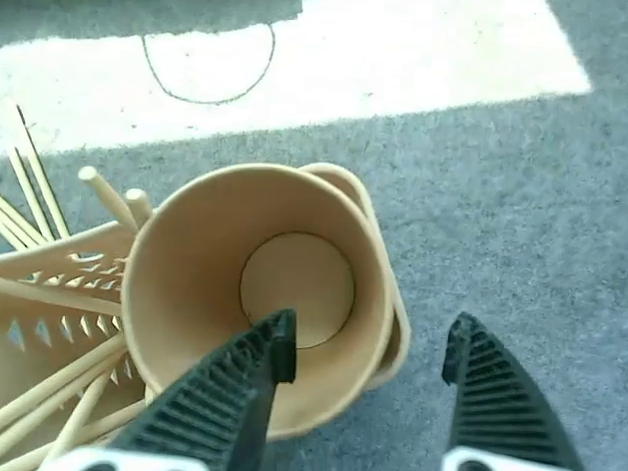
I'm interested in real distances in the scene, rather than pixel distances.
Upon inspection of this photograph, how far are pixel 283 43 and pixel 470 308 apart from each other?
23.3 centimetres

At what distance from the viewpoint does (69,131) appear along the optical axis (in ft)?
1.105

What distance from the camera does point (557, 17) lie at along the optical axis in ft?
1.061

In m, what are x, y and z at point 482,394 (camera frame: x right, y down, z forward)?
(0.035, 0.033, 0.094)

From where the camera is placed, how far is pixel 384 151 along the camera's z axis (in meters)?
0.317

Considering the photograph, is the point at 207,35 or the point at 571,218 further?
the point at 207,35

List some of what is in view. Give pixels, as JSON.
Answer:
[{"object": "paper cup", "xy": [194, 277]}]

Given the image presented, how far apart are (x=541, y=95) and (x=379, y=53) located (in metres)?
0.118

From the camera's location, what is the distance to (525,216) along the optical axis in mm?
303

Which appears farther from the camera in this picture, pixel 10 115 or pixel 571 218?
pixel 10 115

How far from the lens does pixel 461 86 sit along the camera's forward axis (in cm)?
32.1

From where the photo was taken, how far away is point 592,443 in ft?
0.919

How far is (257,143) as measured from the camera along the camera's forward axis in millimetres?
325

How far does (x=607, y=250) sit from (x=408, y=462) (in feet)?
0.624

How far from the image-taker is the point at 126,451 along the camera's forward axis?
7.7 cm

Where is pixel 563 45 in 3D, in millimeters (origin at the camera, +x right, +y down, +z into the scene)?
(179, -136, 320)

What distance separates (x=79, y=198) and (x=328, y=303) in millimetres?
213
